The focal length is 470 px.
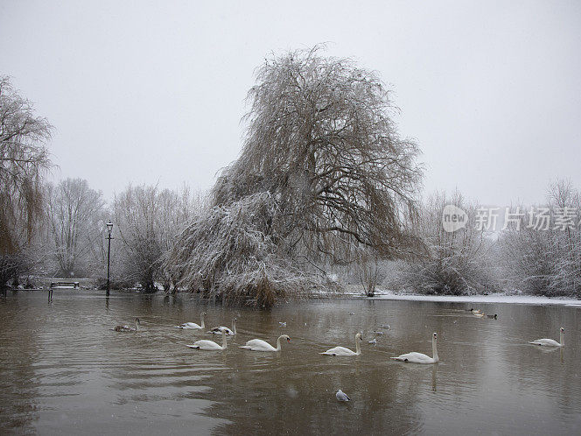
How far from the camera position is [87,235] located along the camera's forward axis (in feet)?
165

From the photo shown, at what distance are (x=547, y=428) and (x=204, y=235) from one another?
15547 mm

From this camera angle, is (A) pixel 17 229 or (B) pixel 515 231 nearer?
(A) pixel 17 229

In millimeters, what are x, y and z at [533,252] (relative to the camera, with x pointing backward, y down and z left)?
(-32095, 2360, -16594)

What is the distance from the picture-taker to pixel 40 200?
19340 millimetres

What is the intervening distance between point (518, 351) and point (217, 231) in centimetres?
1212

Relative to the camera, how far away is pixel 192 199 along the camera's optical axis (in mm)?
37958

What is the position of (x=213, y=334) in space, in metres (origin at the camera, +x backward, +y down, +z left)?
(-11.49, 2.85, 1.91)

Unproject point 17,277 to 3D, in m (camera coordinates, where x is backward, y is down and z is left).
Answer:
(-30.47, 3.87, 17.87)

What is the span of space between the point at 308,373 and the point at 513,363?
421cm

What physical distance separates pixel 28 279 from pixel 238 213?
66.4 feet

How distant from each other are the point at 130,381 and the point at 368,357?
4.53 meters

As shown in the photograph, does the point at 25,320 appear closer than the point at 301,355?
No

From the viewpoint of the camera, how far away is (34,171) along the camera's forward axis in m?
19.0

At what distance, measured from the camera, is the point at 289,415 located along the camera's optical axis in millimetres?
5508

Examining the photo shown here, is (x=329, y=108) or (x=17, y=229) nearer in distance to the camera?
(x=329, y=108)

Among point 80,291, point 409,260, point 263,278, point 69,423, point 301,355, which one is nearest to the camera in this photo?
point 69,423

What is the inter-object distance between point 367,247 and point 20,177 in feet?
48.0

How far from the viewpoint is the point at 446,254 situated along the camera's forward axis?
31.4 meters

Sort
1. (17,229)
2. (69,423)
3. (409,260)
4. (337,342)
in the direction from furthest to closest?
(17,229) > (409,260) > (337,342) > (69,423)

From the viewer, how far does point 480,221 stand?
119ft

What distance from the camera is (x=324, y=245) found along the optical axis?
20671mm

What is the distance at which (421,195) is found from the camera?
2066 centimetres
